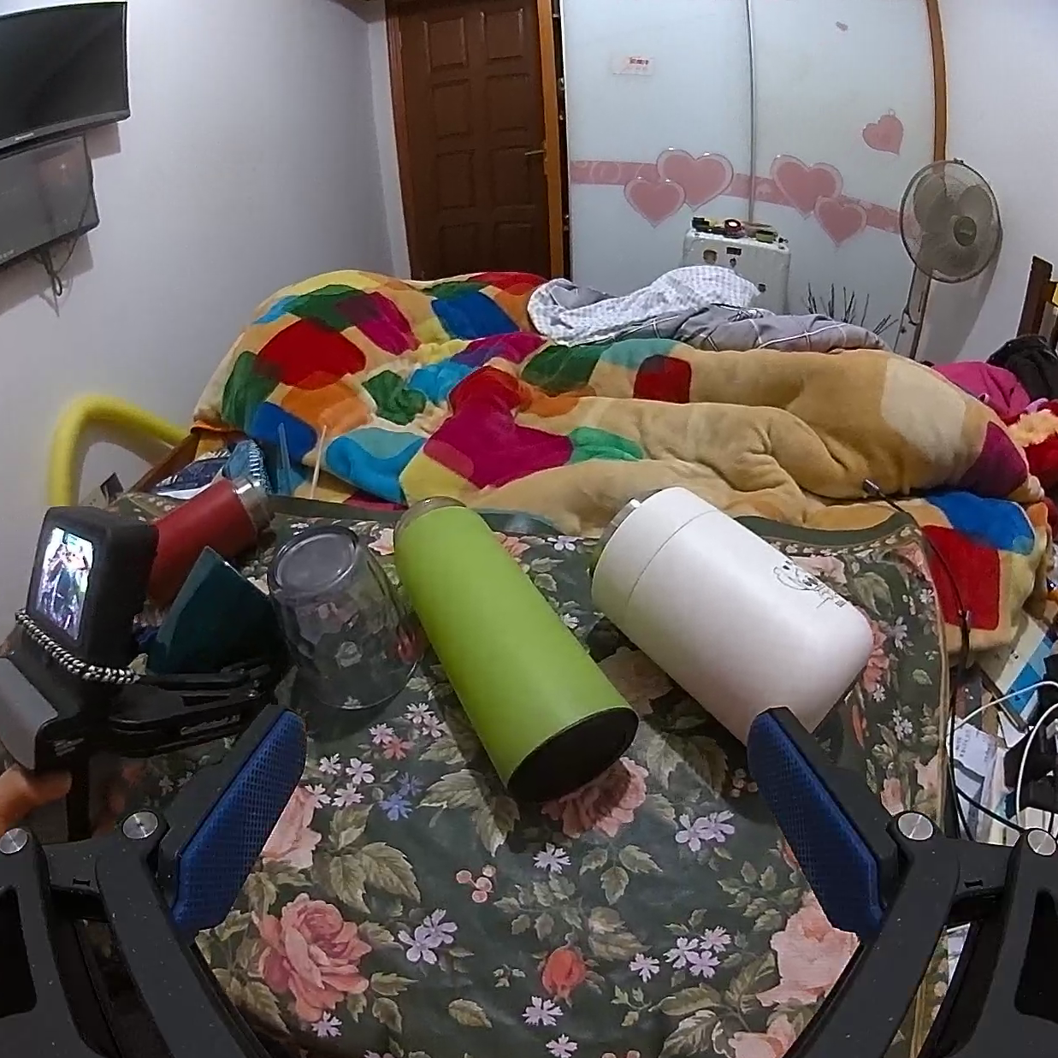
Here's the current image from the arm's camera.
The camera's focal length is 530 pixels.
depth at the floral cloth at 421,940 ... 18.7 cm.
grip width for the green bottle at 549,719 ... 5.9 cm.
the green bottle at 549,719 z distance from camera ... 19.9 cm.
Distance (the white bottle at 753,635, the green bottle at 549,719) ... 9.2 cm.
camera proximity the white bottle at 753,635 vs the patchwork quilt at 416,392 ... The white bottle.
